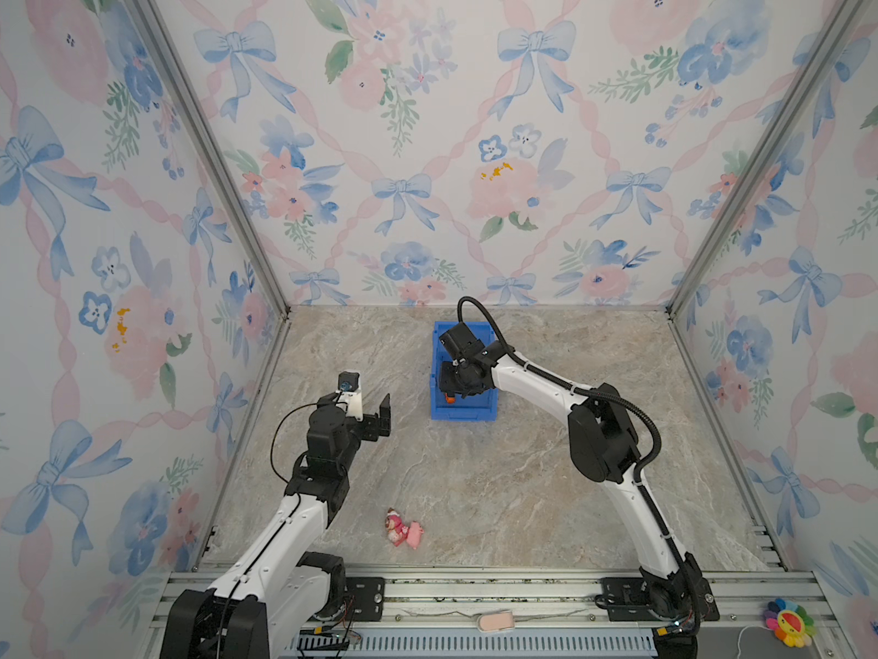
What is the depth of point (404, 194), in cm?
98.9
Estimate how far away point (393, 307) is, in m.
1.228
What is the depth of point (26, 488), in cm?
50.6
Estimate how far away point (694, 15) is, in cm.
72.5
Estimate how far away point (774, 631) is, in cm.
72.1
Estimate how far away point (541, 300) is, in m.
1.252
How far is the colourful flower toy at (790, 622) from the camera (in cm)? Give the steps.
Endpoints: (777, 637), (803, 606)
Actual size: about 7.2 cm
Size in pixels = sqrt((803 - 777)^2 + (637 - 606)^2) = 40 px
Focal length: about 410 px
Distance = focal length * actual size / size in pixels = 410 * 7.2 / 40 = 73.8 cm
